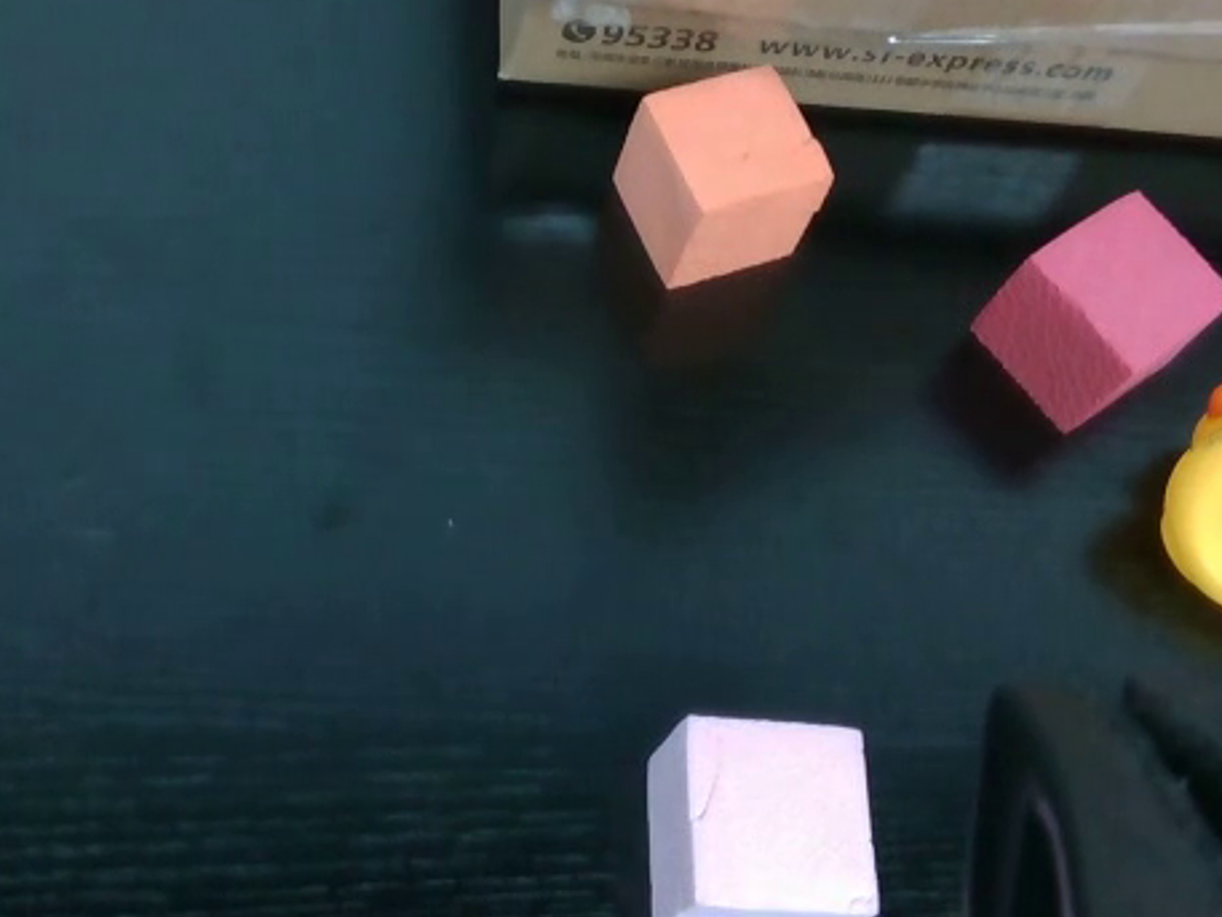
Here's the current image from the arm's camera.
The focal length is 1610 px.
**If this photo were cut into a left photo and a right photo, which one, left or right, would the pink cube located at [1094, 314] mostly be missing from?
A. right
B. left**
B

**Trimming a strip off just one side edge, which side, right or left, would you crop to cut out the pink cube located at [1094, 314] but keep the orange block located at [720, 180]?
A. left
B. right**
B

